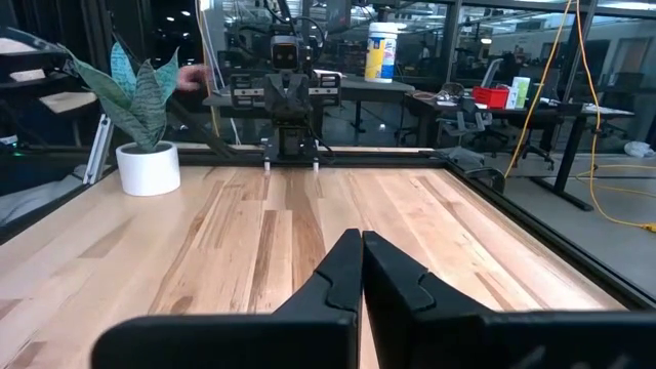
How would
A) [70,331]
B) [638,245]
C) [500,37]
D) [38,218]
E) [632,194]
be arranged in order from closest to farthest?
1. [70,331]
2. [38,218]
3. [638,245]
4. [632,194]
5. [500,37]

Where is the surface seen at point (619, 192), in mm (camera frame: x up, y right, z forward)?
(-72, 2646, 3046)

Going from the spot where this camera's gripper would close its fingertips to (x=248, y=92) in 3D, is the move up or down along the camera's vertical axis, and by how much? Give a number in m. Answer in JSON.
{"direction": "up", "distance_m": 0.174}

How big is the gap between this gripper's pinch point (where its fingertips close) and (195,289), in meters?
0.30

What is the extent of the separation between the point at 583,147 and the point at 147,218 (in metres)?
4.17

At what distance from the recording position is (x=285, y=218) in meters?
0.51

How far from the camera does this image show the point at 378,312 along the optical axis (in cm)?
8.1

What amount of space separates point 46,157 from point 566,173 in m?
3.48

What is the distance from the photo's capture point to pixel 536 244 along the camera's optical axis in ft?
1.55

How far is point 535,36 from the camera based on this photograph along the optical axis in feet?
11.16

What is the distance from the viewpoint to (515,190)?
9.903 ft

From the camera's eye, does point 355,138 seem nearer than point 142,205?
No

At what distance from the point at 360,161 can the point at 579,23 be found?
3756mm

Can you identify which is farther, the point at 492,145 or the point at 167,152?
the point at 492,145

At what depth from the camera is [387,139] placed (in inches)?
142.78

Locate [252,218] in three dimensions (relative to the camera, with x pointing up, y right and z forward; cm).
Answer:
(-5.2, -12.5, 50.7)

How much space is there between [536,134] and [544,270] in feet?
12.47

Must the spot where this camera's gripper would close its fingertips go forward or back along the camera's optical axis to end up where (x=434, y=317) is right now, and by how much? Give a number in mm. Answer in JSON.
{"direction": "back", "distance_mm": 55}

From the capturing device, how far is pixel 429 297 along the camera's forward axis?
6.2 cm

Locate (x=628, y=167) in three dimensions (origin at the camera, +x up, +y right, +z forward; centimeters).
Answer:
(18.7, 326.8, 364.5)

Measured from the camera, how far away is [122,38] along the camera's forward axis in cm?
62.8

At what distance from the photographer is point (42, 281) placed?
13.73 inches

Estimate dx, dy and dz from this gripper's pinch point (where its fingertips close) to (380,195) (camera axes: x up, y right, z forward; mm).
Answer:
(-2, 75, 510)

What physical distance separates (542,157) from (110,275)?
406.6 cm

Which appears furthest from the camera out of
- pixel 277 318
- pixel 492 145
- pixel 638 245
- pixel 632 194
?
pixel 492 145

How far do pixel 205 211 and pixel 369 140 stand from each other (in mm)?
3225

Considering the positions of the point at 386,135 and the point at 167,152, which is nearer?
the point at 167,152
